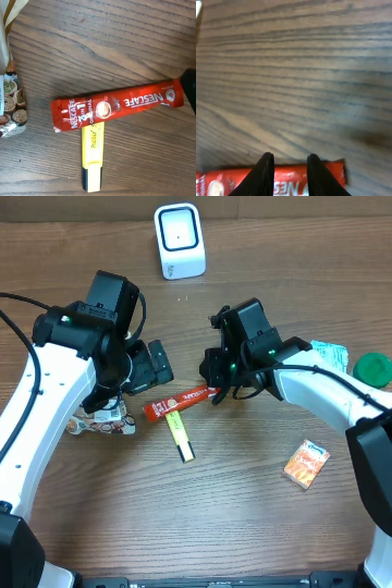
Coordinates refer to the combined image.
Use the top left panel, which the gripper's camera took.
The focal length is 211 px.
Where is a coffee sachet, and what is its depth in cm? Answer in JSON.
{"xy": [116, 107], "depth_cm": 22.0}
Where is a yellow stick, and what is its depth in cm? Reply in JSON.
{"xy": [92, 158], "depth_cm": 24.4}
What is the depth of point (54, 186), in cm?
26.6
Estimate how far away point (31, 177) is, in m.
0.25
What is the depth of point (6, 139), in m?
0.23
